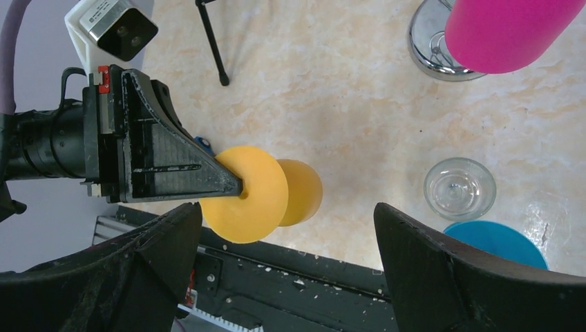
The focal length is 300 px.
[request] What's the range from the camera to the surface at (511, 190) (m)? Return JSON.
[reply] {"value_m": 0.382}
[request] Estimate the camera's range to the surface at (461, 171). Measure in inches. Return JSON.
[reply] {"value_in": 12.5}
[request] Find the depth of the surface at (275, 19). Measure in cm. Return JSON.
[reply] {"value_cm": 58.1}
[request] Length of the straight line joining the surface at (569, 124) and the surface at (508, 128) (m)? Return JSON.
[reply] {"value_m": 0.062}
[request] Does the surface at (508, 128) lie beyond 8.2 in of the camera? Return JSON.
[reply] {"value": true}
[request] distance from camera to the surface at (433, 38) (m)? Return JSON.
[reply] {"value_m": 0.433}
